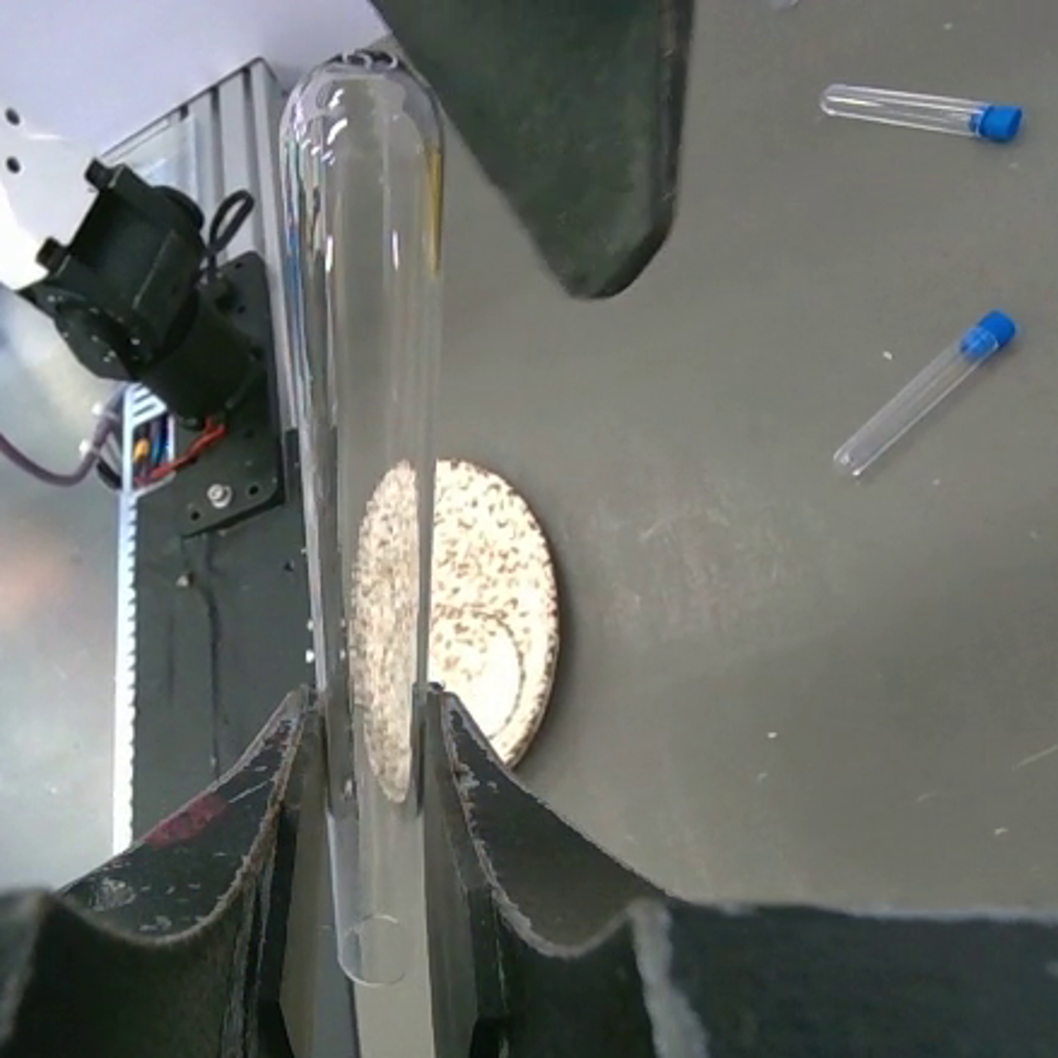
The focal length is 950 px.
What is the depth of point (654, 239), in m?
0.107
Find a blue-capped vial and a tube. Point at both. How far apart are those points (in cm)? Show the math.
Blue-capped vial: at (914, 109), depth ≈ 42.8 cm
Tube: at (362, 143), depth ≈ 7.9 cm
Gap in the image plane ≈ 29.9 cm
Depth gap = 42.8 - 7.9 = 34.9 cm
Total distance = sqrt(gap in the image plane^2 + depth gap^2) = sqrt(29.9^2 + 34.9^2) = 46.0 cm
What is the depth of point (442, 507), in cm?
46.4
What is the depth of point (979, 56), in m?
0.425
